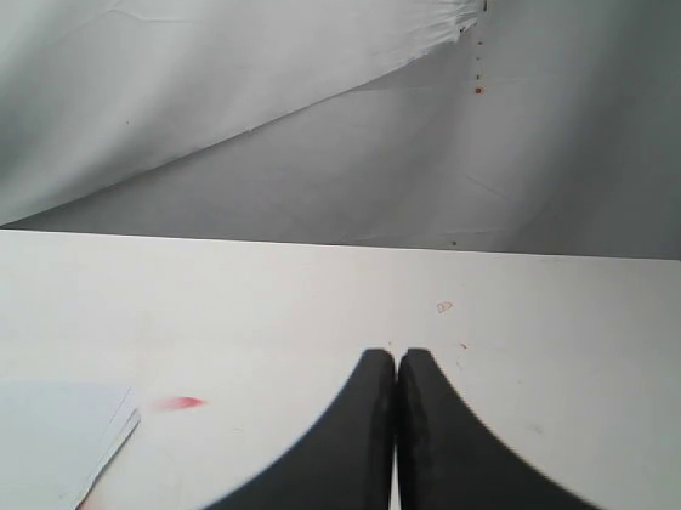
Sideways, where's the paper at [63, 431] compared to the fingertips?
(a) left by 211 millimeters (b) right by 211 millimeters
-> a
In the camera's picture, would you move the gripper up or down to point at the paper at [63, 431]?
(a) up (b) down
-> b
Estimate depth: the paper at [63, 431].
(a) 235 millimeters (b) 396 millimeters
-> b
